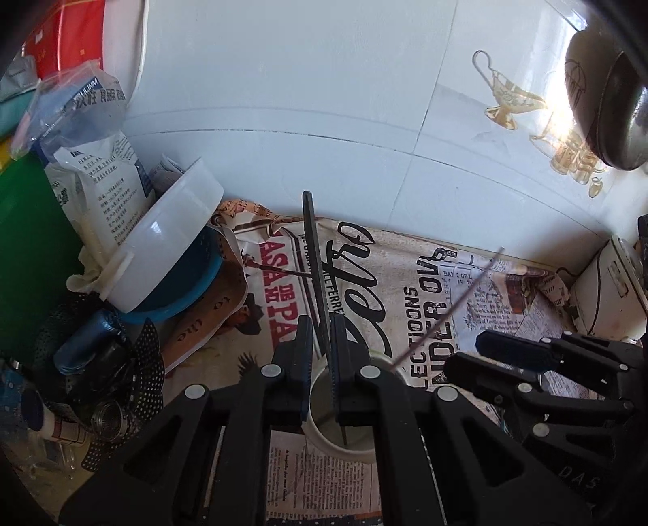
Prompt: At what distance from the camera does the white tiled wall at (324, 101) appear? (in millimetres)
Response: 229 millimetres

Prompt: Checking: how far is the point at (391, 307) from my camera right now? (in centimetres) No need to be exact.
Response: 33 centimetres

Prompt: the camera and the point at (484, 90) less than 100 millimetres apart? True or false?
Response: false

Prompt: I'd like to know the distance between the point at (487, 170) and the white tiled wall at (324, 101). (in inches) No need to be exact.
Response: 9 inches

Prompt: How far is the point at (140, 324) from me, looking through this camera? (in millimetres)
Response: 208 millimetres

